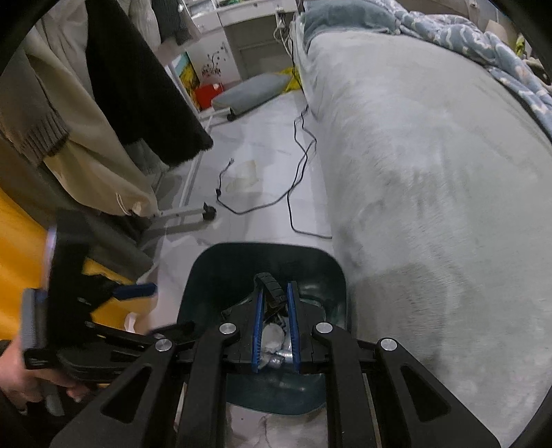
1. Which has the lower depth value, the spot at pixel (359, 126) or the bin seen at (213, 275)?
The spot at pixel (359, 126) is closer to the camera.
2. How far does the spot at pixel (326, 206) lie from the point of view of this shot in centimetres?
I'd estimate 62.8 cm.
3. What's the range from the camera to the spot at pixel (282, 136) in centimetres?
Roughly 85.0 cm.
